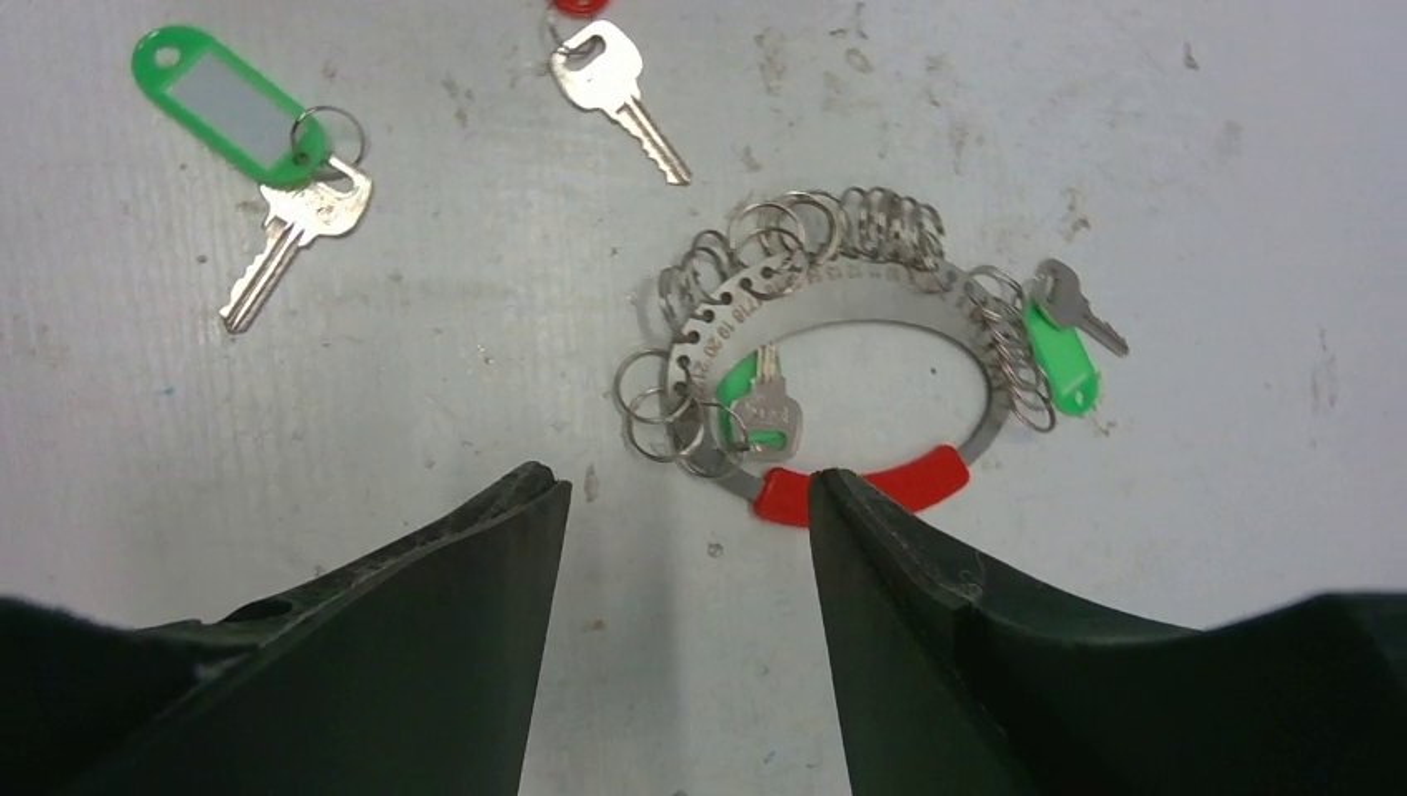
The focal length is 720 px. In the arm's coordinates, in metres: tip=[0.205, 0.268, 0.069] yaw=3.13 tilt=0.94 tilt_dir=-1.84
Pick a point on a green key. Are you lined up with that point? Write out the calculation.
Green key: pixel (1062, 357)
Going straight down, the gripper lands at: (611, 463)
Gap right in the picture ≈ 0.172 m
Gap up in the picture ≈ 0.036 m
Picture right, in the arm's axes = (cos(yaw), sin(yaw)) = (cos(3.13), sin(3.13)) = (-1.000, 0.012)
Picture up, in the arm's axes = (-sin(yaw), cos(yaw)) = (-0.012, -1.000)
Move = gap right · picture right + gap up · picture up = 0.172 · (-1.000, 0.012) + 0.036 · (-0.012, -1.000) = (-0.172, -0.034) m
Goal = tip + move = (0.205, 0.268) + (-0.172, -0.034) = (0.033, 0.234) m
Length of the move = √((-0.172)² + (-0.034)²) = 0.175 m
Lined up (within 0.02 m)? 0.175 ≥ 0.02, so no
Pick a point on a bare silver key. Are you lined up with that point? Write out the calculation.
Bare silver key: pixel (603, 83)
Going straight down, the gripper lands at: (611, 463)
Gap right in the picture ≈ -0.003 m
Gap up in the picture ≈ 0.113 m
Picture right, in the arm's axes = (cos(yaw), sin(yaw)) = (cos(3.13), sin(3.13)) = (-1.000, 0.012)
Picture up, in the arm's axes = (-sin(yaw), cos(yaw)) = (-0.012, -1.000)
Move = gap right · picture right + gap up · picture up = -0.003 · (-1.000, 0.012) + 0.113 · (-0.012, -1.000) = (0.002, -0.113) m
Goal = tip + move = (0.205, 0.268) + (0.002, -0.113) = (0.207, 0.155) m
Length of the move = √(0.002² + (-0.113)²) = 0.113 m
Lined up (within 0.02 m)? 0.113 ≥ 0.02, so no
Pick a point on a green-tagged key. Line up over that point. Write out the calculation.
Green-tagged key: pixel (198, 78)
Going straight down, the gripper lands at: (611, 463)
Gap right in the picture ≈ -0.107 m
Gap up in the picture ≈ 0.100 m
Picture right, in the arm's axes = (cos(yaw), sin(yaw)) = (cos(3.13), sin(3.13)) = (-1.000, 0.012)
Picture up, in the arm's axes = (-sin(yaw), cos(yaw)) = (-0.012, -1.000)
Move = gap right · picture right + gap up · picture up = -0.107 · (-1.000, 0.012) + 0.100 · (-0.012, -1.000) = (0.106, -0.101) m
Goal = tip + move = (0.205, 0.268) + (0.106, -0.101) = (0.311, 0.167) m
Length of the move = √(0.106² + (-0.101)²) = 0.146 m
Lined up before moving (within 0.02 m)? 0.146 ≥ 0.02, so no
